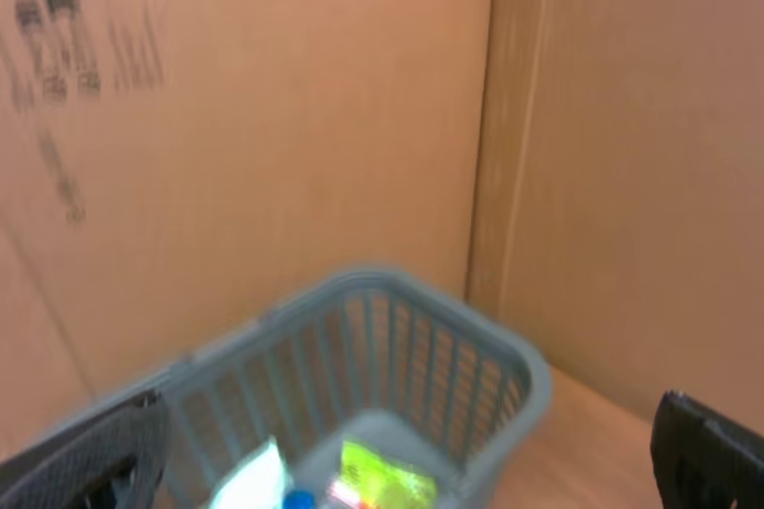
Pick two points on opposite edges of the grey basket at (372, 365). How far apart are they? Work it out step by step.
Actual span ≈ 37.4 cm
Edges: (163, 388), (552, 388)
Span in the image = 552 − 163 = 389 px
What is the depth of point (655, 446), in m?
0.090
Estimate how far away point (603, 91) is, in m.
0.597
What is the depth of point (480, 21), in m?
0.678
